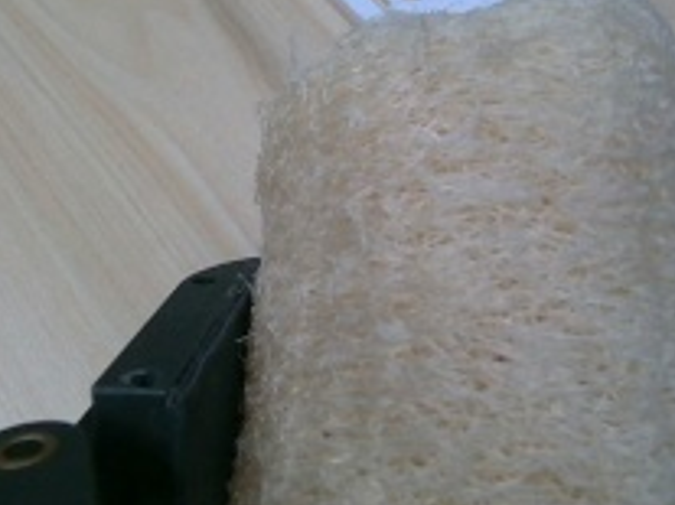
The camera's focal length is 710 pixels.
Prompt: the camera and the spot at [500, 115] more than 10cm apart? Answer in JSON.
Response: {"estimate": false}

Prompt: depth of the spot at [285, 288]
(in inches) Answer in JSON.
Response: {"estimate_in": 3.3}

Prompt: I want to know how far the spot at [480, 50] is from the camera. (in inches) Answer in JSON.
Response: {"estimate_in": 3.2}

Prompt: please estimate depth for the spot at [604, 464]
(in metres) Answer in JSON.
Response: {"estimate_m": 0.062}

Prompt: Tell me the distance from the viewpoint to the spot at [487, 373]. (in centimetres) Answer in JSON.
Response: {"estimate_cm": 6.7}

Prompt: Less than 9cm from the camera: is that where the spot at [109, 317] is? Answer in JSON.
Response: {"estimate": false}

